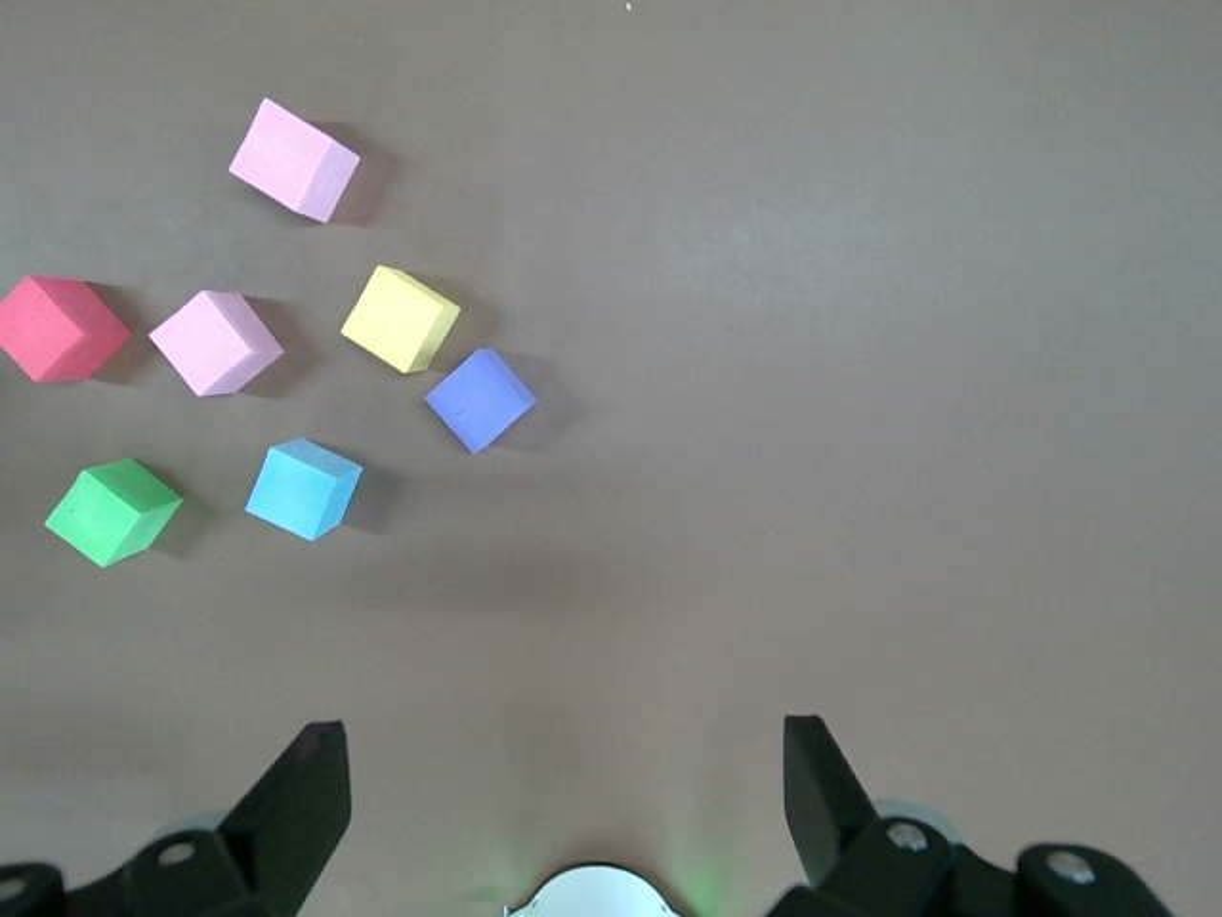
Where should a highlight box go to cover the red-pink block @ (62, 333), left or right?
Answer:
Left
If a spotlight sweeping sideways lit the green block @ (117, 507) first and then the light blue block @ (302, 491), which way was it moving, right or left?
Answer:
Right
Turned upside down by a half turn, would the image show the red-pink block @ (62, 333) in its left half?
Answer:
No
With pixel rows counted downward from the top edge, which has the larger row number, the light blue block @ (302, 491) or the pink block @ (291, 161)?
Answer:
The light blue block
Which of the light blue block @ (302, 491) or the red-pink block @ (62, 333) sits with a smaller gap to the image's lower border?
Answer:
The light blue block
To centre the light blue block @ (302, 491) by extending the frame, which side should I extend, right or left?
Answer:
Left
